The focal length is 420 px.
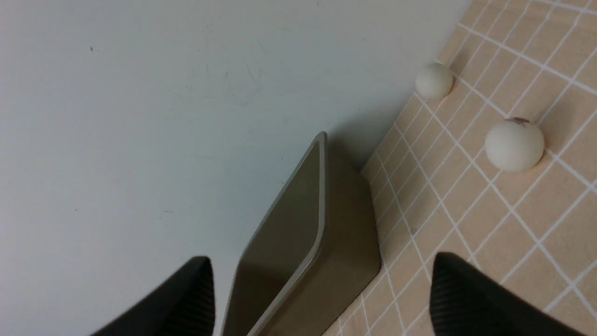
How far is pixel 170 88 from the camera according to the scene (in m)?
0.560

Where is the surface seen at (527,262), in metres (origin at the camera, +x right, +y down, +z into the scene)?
(0.148, 0.059, 0.287)

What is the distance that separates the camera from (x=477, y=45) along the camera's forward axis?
0.460 meters

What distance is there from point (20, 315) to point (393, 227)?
0.712m

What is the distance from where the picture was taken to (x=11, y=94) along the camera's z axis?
21.82 inches

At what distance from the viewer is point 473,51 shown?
46.3 cm

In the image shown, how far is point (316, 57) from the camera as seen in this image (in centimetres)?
54.4

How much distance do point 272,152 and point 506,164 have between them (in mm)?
364

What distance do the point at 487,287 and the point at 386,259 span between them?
0.371m

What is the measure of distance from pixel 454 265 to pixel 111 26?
0.534 m

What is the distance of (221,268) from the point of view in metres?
0.719

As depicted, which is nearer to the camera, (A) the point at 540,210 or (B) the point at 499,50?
(A) the point at 540,210

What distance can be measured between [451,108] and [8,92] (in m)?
0.555

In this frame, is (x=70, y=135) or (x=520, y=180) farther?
(x=70, y=135)

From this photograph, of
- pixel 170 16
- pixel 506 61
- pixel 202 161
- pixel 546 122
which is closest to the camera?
pixel 546 122

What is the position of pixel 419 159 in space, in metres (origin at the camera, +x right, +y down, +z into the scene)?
(0.126, -0.018, 0.480)

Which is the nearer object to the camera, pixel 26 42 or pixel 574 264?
pixel 574 264

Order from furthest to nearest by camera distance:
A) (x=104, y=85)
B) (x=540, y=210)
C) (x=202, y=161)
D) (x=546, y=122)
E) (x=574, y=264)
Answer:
(x=202, y=161), (x=104, y=85), (x=546, y=122), (x=540, y=210), (x=574, y=264)

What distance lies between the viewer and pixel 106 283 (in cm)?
73.5

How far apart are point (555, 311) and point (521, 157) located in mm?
105

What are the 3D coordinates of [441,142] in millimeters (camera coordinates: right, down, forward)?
(142, -35, 449)

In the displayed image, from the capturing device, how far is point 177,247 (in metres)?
0.696

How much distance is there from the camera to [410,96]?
22.54 inches
